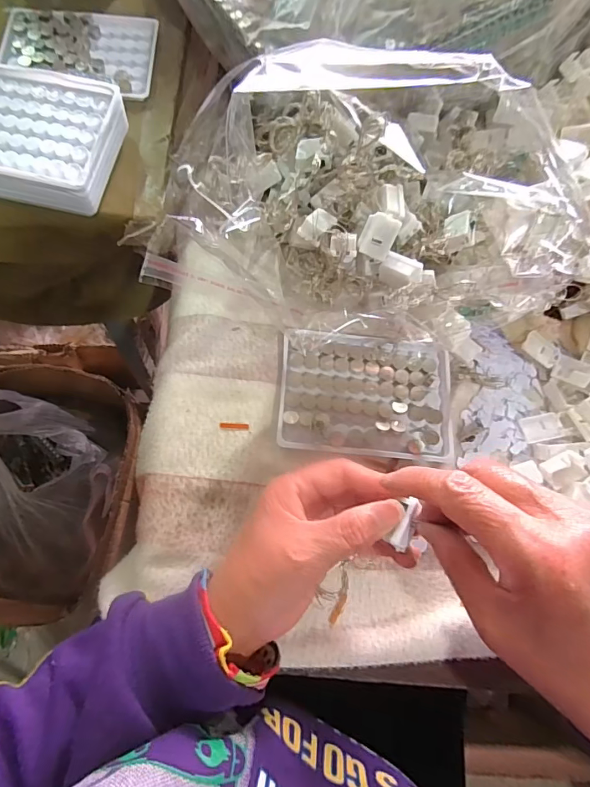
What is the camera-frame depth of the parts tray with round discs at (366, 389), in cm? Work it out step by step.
Opposite edges: (278, 387), (449, 406)
Real span parallel to the image plane ~ 12.9 cm
Span in pixels = sqrt((449 - 278)**2 + (406 - 387)**2) = 172 px
Focal length ~ 440 px
Distance = focal length * real span / span in pixels = 440 * 12.9 / 172 = 33.0 cm
